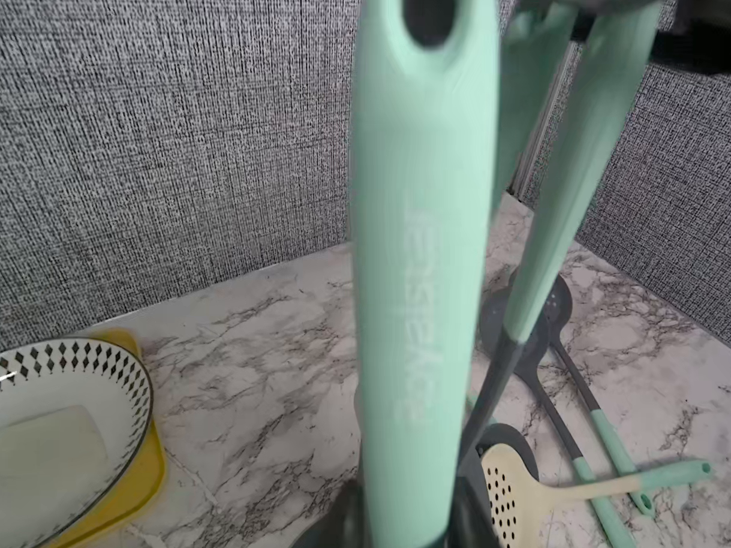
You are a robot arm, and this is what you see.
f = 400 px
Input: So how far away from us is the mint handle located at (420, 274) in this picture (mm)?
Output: Close to 51 mm.
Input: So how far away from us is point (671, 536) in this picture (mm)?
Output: Close to 375 mm.
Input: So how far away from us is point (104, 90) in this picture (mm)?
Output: Close to 420 mm.
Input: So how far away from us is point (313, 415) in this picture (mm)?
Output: Close to 441 mm.
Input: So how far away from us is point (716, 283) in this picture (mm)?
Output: Close to 614 mm.
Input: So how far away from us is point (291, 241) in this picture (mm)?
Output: Close to 634 mm.
